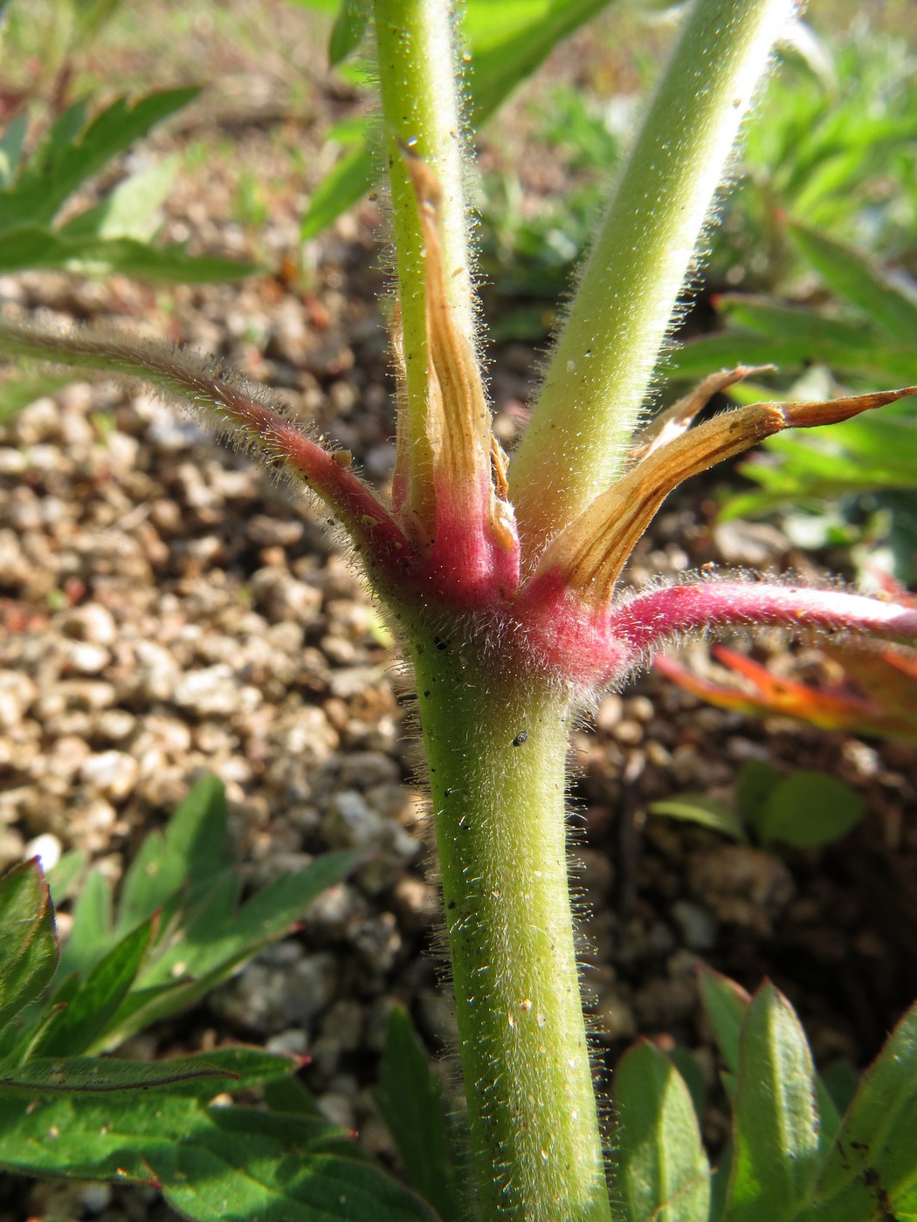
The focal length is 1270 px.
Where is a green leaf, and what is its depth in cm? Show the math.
Location: (217, 940)
Endpoints: (93, 1047), (352, 852)
Size in pixels = sqrt((352 - 93)^2 + (1047 - 852)^2) = 324 px
Actual size: about 1.6 cm
Distance from the camera = focal length * actual size / size in pixels = 1270 * 1.6 / 324 = 6.3 cm
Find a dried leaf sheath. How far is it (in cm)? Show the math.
Location: (454, 440)
Endpoints: (417, 158), (472, 594)
Size in pixels = sqrt((472 - 417)^2 + (594 - 158)^2) = 439 px
Actual size: about 1.7 cm
Distance from the camera = focal length * actual size / size in pixels = 1270 * 1.7 / 439 = 4.9 cm
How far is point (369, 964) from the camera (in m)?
0.074
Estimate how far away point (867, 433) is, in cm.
8.1
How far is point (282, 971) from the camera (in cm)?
7.3
